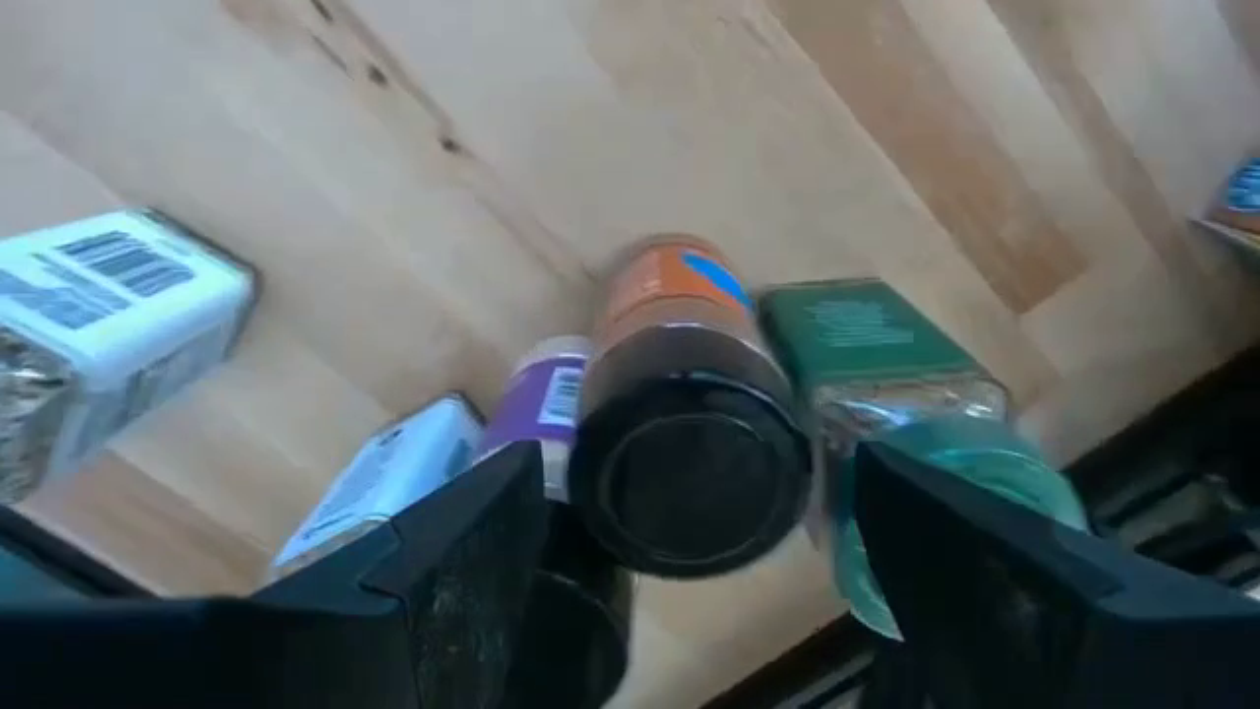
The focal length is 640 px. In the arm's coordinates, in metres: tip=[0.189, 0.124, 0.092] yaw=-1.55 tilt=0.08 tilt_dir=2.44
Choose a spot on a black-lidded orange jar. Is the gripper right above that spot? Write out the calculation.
Black-lidded orange jar: at (690, 457)
Going straight down, the gripper lands at: (704, 460)
Gap right in the image ≈ -0.002 m
Gap up in the image ≈ 0.001 m
Image right, in the arm's axes = (cos(yaw), sin(yaw)) = (cos(-1.55), sin(-1.55)) = (0.021, -1.000)
Image up, in the arm's axes = (-sin(yaw), cos(yaw)) = (1.000, 0.021)
Move = gap right × image right + gap up × image up = -0.002 × (0.021, -1.000) + 0.001 × (1.000, 0.021) = (0.001, 0.002) m
Target = tip + move = (0.189, 0.124) + (0.001, 0.002) = (0.190, 0.126) m
Length of the move = √(0.001² + 0.002²) = 0.002 m
Lined up (within 0.02 m)? 0.002 < 0.02, so yes
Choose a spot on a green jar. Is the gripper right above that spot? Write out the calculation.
Green jar: at (867, 355)
Going straight down, the gripper lands at: (704, 460)
Gap right in the image ≈ 0.039 m
Gap up in the image ≈ 0.002 m
Image right, in the arm's axes = (cos(yaw), sin(yaw)) = (cos(-1.55), sin(-1.55)) = (0.021, -1.000)
Image up, in the arm's axes = (-sin(yaw), cos(yaw)) = (1.000, 0.021)
Move = gap right × image right + gap up × image up = 0.039 × (0.021, -1.000) + 0.002 × (1.000, 0.021) = (0.003, -0.039) m
Target = tip + move = (0.189, 0.124) + (0.003, -0.039) = (0.192, 0.085) m
Length of the move = √(0.003² + (-0.039)²) = 0.039 m
Lined up (within 0.02 m)? 0.039 ≥ 0.02, so no
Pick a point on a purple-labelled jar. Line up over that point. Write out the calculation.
Purple-labelled jar: at (554, 386)
Going straight down, the gripper lands at: (704, 460)
Gap right in the image ≈ -0.038 m
Gap up in the image ≈ -0.018 m (measured in the arm's xy plane; from this camera angle, the point appears above the landing spot)
Image right, in the arm's axes = (cos(yaw), sin(yaw)) = (cos(-1.55), sin(-1.55)) = (0.021, -1.000)
Image up, in the arm's axes = (-sin(yaw), cos(yaw)) = (1.000, 0.021)
Move = gap right × image right + gap up × image up = -0.038 × (0.021, -1.000) + (-0.018) × (1.000, 0.021) = (-0.019, 0.038) m
Target = tip + move = (0.189, 0.124) + (-0.019, 0.038) = (0.170, 0.162) m
Length of the move = √((-0.019)² + 0.038²) = 0.042 m
Lined up already (within 0.02 m)? 0.042 ≥ 0.02, so no
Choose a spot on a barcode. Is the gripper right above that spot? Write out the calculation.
Barcode: at (125, 262)
Going straight down, the gripper lands at: (704, 460)
Gap right in the image ≈ -0.155 m
Gap up in the image ≈ 0.014 m
Image right, in the arm's axes = (cos(yaw), sin(yaw)) = (cos(-1.55), sin(-1.55)) = (0.021, -1.000)
Image up, in the arm's axes = (-sin(yaw), cos(yaw)) = (1.000, 0.021)
Move = gap right × image right + gap up × image up = -0.155 × (0.021, -1.000) + 0.014 × (1.000, 0.021) = (0.011, 0.155) m
Target = tip + move = (0.189, 0.124) + (0.011, 0.155) = (0.200, 0.279) m
Length of the move = √(0.011² + 0.155²) = 0.155 m
Lined up (within 0.02 m)? 0.155 ≥ 0.02, so no
